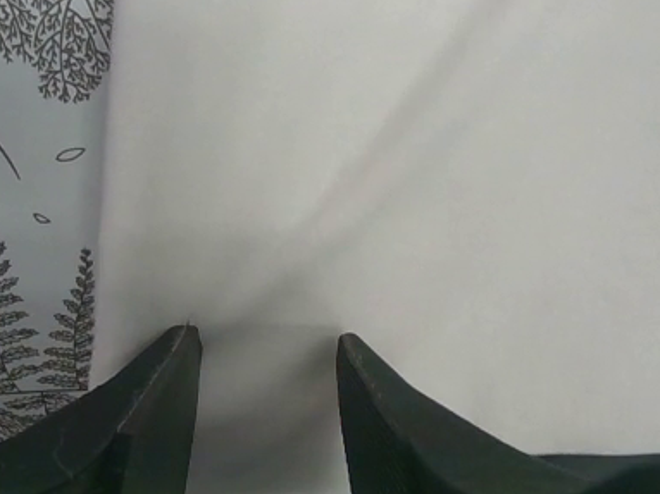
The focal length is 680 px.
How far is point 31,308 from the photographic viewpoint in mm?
139

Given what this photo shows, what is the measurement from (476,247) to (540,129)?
29mm

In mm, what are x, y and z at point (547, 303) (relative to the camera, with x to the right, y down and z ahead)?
(51, 14, 165)

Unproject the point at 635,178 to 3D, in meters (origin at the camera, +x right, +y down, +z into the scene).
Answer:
(0.070, -0.016, 0.162)

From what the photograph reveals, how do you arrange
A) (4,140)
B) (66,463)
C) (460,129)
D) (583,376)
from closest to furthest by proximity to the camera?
(66,463) < (4,140) < (460,129) < (583,376)

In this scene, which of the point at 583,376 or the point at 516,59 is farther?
the point at 583,376

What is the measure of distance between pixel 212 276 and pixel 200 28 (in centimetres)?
5.1

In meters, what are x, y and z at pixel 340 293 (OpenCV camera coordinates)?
(0.002, 0.011, 0.154)

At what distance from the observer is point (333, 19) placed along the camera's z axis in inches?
5.41

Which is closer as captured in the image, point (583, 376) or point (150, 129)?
point (150, 129)

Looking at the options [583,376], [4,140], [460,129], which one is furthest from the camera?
[583,376]

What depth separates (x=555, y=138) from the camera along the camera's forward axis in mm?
155

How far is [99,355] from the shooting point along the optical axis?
146 mm

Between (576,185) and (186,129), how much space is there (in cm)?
8.9

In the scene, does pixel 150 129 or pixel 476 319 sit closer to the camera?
pixel 150 129

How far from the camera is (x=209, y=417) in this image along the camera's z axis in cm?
15.6

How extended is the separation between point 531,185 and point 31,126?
0.11 metres

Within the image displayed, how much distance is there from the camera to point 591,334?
17.0 centimetres

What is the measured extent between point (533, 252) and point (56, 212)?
10.7 centimetres

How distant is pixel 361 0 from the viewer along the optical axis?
0.453ft

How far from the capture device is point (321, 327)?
0.15m

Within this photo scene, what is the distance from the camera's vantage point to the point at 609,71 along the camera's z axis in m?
0.15

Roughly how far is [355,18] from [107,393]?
0.287 feet
